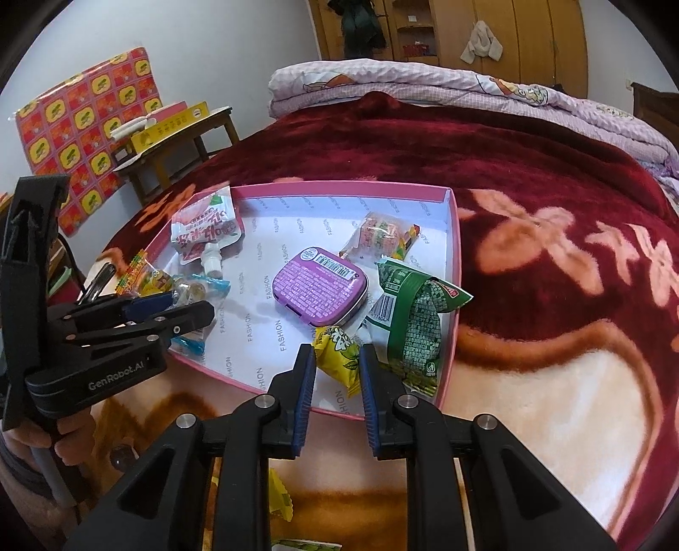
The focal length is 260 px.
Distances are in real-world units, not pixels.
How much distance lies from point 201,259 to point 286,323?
0.110 m

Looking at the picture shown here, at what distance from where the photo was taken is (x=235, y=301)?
0.191m

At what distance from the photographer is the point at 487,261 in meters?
0.175

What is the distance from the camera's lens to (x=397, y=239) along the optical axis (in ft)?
0.571

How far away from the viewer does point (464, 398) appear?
0.121 meters

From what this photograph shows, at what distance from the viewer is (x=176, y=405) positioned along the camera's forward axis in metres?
0.146

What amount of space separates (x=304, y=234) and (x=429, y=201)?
0.362ft

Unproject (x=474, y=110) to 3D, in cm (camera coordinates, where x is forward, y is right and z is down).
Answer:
(47.1, 32.8, -42.9)

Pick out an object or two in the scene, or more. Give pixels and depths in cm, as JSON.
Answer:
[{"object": "purple tin", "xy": [318, 292], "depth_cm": 15.9}, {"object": "pink box", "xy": [450, 339], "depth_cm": 11.4}]

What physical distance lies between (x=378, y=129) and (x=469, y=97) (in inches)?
21.24

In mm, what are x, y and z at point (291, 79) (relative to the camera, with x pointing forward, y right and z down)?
(779, -194, -812)

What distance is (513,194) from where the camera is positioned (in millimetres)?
235

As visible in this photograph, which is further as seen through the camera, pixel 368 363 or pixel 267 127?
pixel 267 127

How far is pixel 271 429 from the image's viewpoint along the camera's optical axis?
68 millimetres

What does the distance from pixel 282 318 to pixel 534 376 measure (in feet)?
0.547

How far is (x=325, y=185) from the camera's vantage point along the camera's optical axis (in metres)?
0.220

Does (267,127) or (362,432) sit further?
(267,127)

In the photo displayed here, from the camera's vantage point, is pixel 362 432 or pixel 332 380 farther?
pixel 332 380
